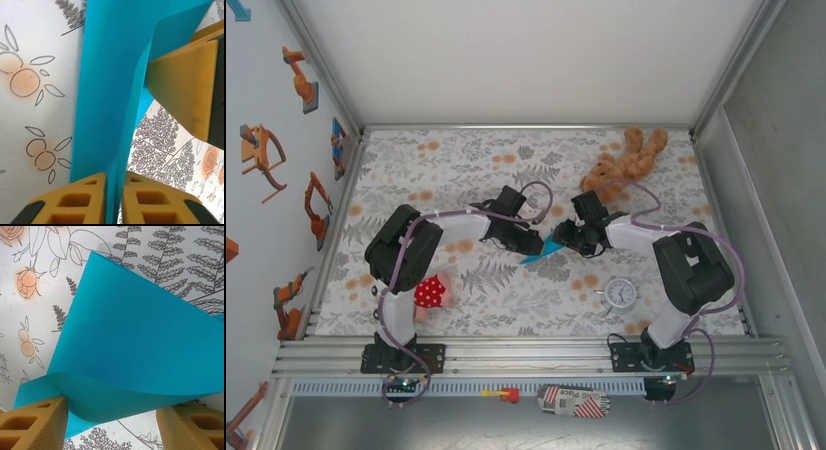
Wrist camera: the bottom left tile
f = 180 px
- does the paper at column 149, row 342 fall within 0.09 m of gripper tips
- Yes.
